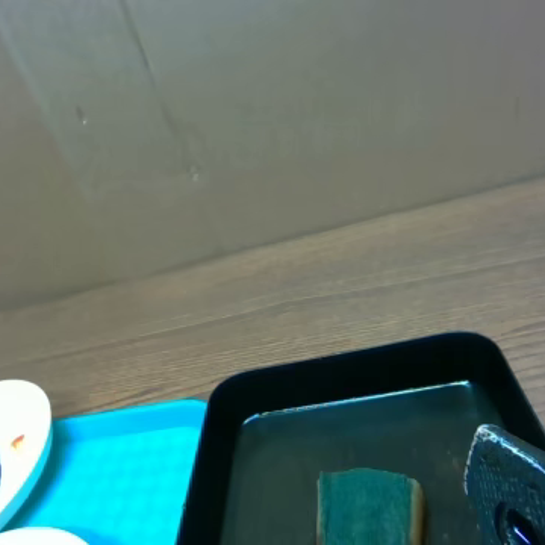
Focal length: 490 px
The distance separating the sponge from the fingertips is 18.0 cm.
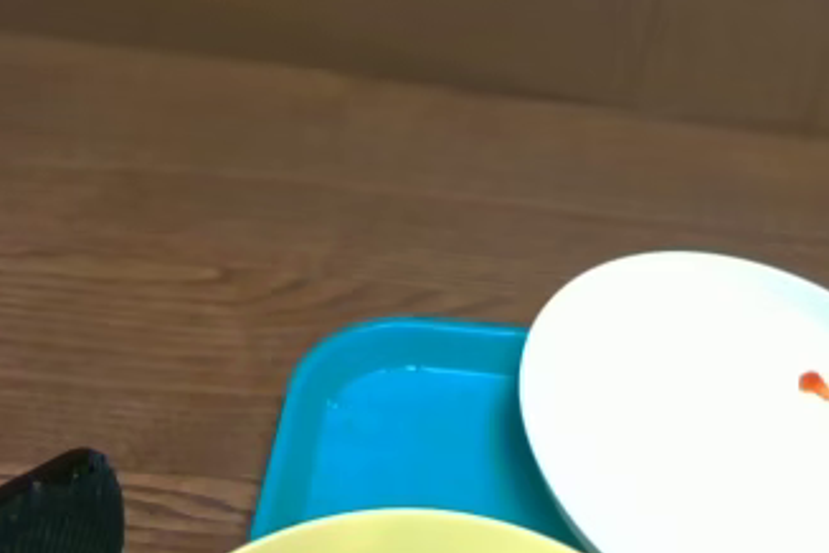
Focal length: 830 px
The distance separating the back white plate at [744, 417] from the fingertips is 27.3 cm.
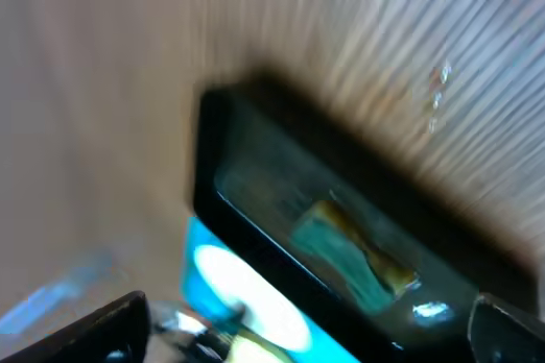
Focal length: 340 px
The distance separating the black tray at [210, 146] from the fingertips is 22.2 cm.
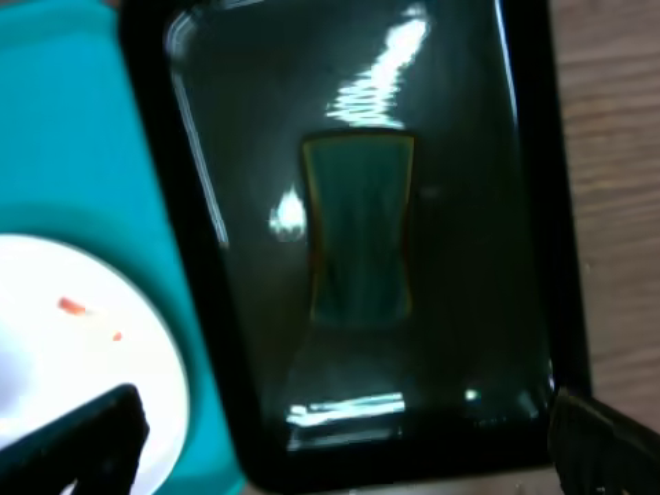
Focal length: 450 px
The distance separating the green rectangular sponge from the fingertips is 15.2 cm.
